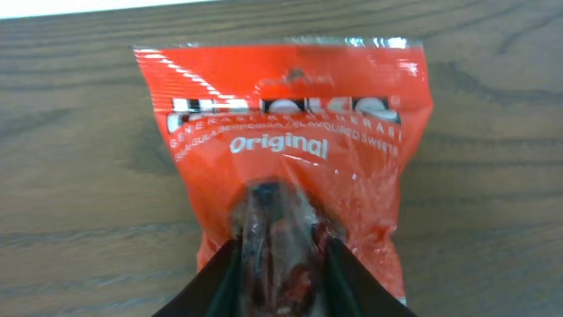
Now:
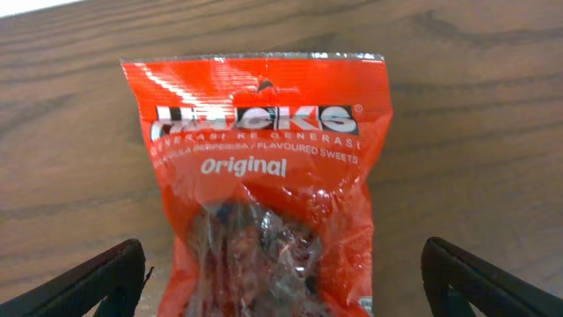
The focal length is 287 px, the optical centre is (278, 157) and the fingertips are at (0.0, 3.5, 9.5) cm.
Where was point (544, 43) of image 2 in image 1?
out of view
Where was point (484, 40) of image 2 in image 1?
[505, 96]
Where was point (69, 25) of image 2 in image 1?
[76, 36]
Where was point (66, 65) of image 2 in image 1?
[67, 77]
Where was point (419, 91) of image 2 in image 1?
[441, 142]
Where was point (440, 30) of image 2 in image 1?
[463, 82]
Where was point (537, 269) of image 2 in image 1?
out of view
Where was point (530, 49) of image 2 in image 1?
[552, 110]
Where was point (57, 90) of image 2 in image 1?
[55, 103]
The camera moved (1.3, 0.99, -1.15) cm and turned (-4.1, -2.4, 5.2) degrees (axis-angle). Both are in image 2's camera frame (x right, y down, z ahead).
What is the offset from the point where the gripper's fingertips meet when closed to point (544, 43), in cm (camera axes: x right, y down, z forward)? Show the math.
Match in image 1: out of view, so can't triangulate
Estimated depth: about 16.2 cm
Right of the camera: about 15.2 cm
Down from the camera: about -6.5 cm
From the fingertips = (right, down, depth) - fingertips = (15.2, -6.5, 16.2) - (0.0, 3.5, 9.5) = (15.2, -10.0, 6.7) cm
If I closed now, would that point be between the fingertips? no
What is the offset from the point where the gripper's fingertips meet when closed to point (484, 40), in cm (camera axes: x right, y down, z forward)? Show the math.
Match in image 1: (505, 96)
Lens distortion: small
Without the rotation = (505, 96) rotated by (4.1, 2.4, -5.2) degrees = (522, 49)
Shift in x = 522 - 484 = 38 px
Pixels from centre = 522 - 278 = 244 px
Depth = (focal length * move right - pixels from centre * move ahead) / shift = (287 * 1.3 - 244 * (-1.15)) / 38 = (373.1 - (-280.6)) / 38 = 653.7 / 38 = 17.2 cm
Right of the camera: about 12.5 cm
Down from the camera: about -7.1 cm
From the fingertips = (right, down, depth) - fingertips = (12.5, -7.1, 17.2) - (0.0, 3.5, 9.5) = (12.5, -10.6, 7.7) cm
If I closed now, would that point be between the fingertips? no
